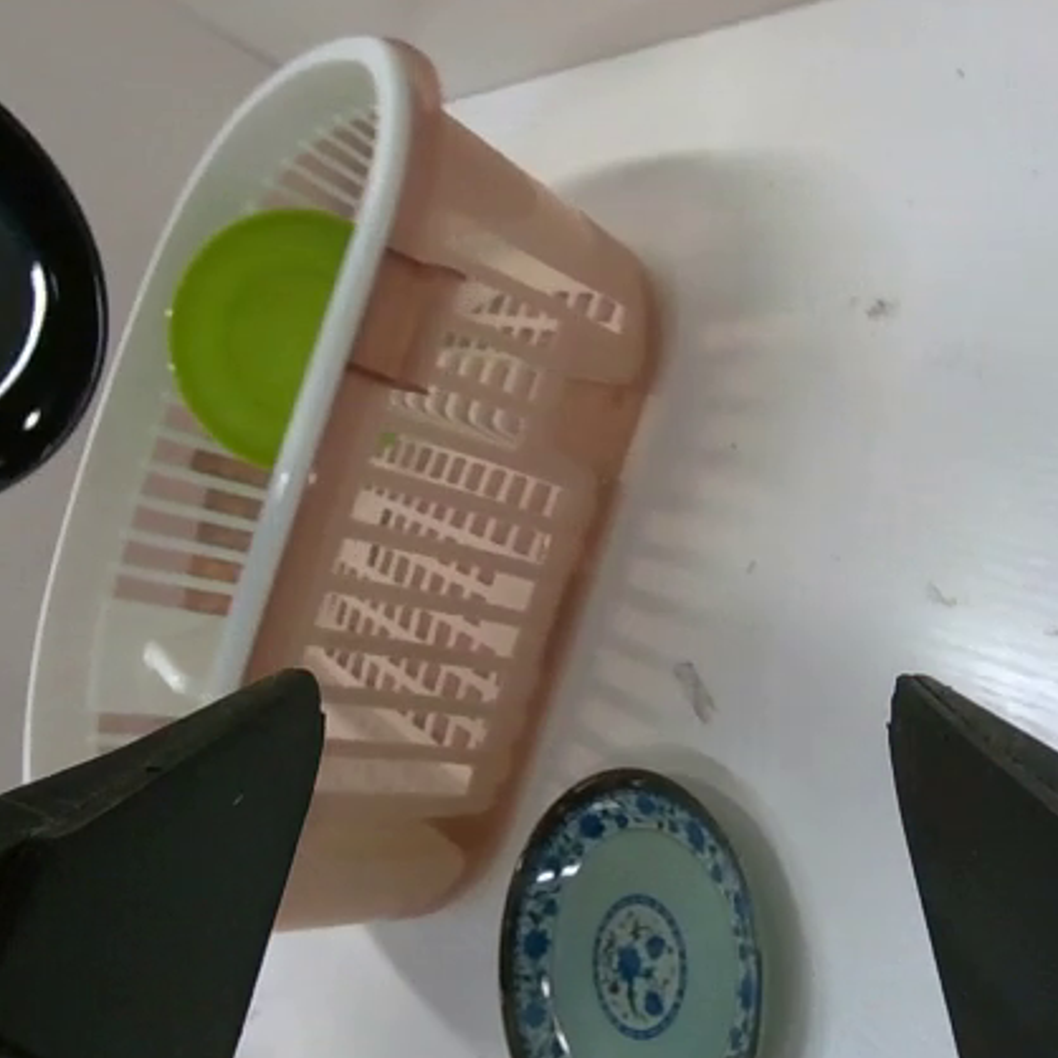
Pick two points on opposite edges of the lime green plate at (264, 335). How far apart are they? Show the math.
Actual size ≈ 13.0 cm
Edge pixels: (207, 432), (282, 209)
Apparent size = sqrt((282 - 207)^2 + (432 - 209)^2) = 235 px
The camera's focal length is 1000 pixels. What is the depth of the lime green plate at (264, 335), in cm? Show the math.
Depth = focal length * actual size / apparent size = 1000 * 13.0 / 235 = 55.3 cm
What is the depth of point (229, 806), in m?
0.117
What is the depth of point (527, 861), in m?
0.435
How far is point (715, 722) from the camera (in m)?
0.396
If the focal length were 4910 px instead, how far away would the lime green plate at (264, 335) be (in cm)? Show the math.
Depth = focal length * actual size / apparent size = 4910 * 13.0 / 235 = 271.6 cm
